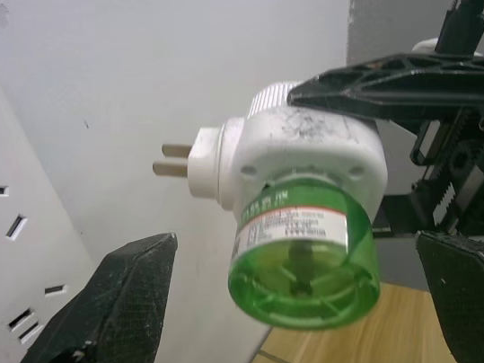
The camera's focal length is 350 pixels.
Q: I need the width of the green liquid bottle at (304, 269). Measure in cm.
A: 3.9 cm
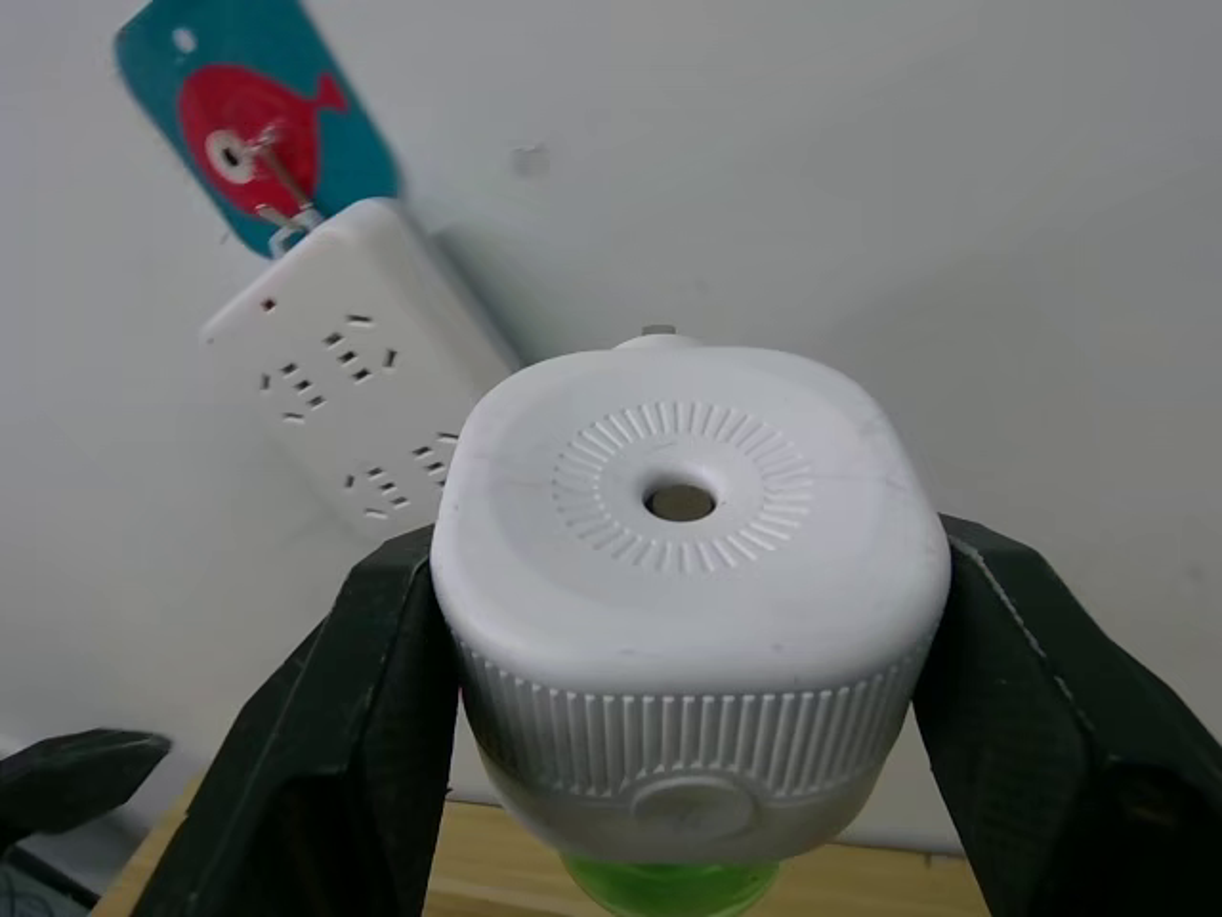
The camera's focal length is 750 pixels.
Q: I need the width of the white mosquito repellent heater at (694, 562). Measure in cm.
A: 5.0 cm
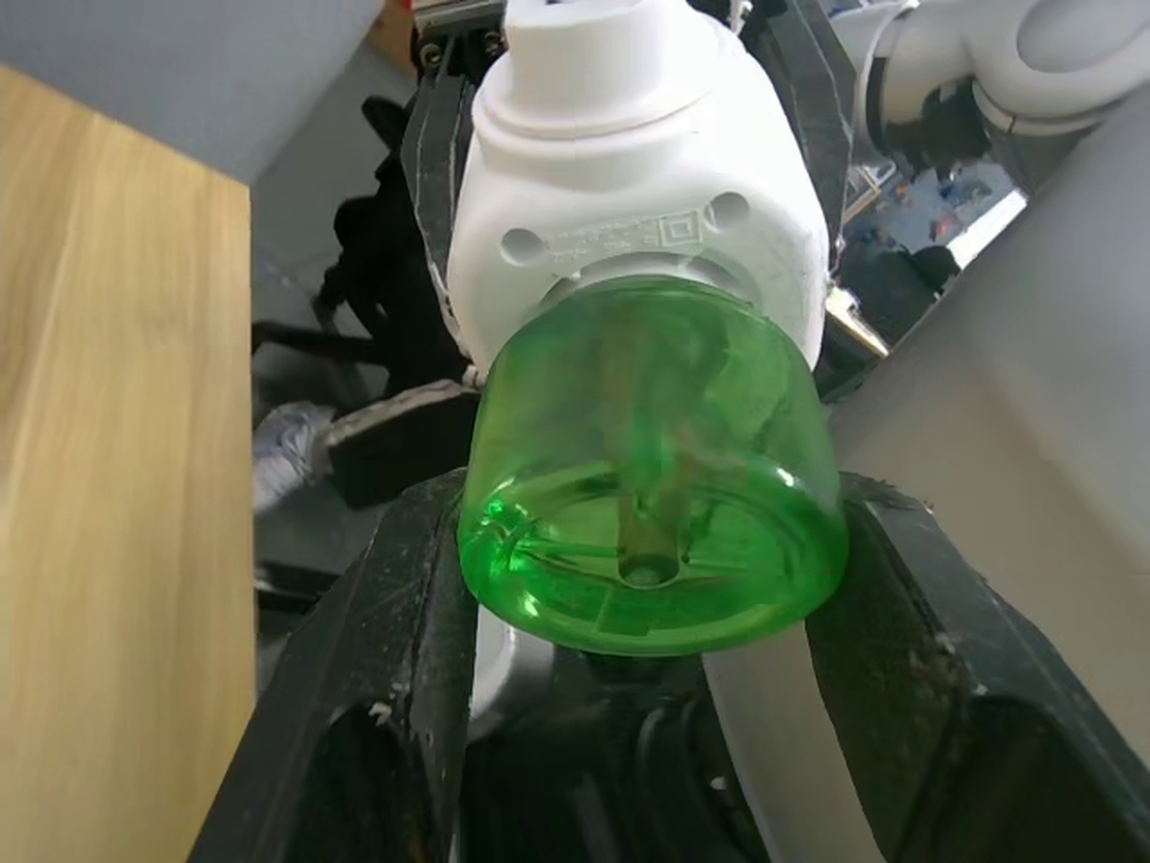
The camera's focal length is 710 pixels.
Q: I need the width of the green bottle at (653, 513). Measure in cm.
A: 4.0 cm
